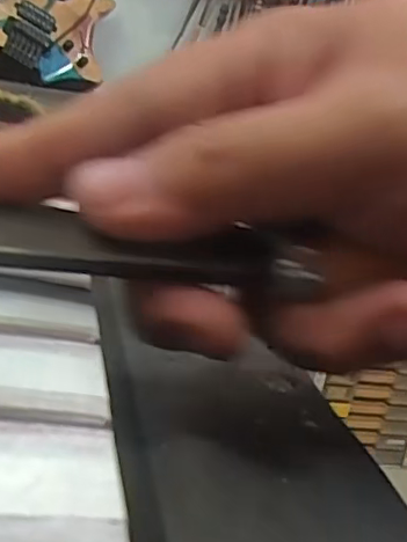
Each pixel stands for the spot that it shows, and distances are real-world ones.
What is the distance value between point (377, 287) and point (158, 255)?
0.044 m

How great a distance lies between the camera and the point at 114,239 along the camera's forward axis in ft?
0.416

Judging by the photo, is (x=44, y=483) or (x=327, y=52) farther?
(x=327, y=52)

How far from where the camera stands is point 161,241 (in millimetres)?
127

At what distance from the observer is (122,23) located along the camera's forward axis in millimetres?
1279

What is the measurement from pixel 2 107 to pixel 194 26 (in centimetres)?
89.4

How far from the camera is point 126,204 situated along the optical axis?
124mm

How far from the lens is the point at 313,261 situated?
134 millimetres

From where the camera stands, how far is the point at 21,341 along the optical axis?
0.360 ft

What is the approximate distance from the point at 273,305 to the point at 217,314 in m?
0.016

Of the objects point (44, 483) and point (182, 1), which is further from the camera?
point (182, 1)

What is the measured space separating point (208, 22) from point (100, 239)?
4.480 feet

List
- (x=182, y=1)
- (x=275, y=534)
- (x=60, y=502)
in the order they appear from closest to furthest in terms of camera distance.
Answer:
(x=60, y=502), (x=275, y=534), (x=182, y=1)

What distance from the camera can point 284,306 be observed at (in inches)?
5.29

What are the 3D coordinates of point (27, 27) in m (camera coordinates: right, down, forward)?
(-0.318, -0.442, 1.155)

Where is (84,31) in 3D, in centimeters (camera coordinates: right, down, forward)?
(-22.5, -45.3, 120.5)

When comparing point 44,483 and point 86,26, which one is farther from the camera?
point 86,26

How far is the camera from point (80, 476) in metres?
0.078

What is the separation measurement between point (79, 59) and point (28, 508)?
123.2cm

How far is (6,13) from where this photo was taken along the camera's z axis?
1.123 metres

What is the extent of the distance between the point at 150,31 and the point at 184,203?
1264mm

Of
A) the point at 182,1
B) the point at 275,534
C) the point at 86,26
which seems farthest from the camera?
the point at 182,1

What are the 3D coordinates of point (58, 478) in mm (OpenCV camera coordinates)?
(-17, 24, 77)
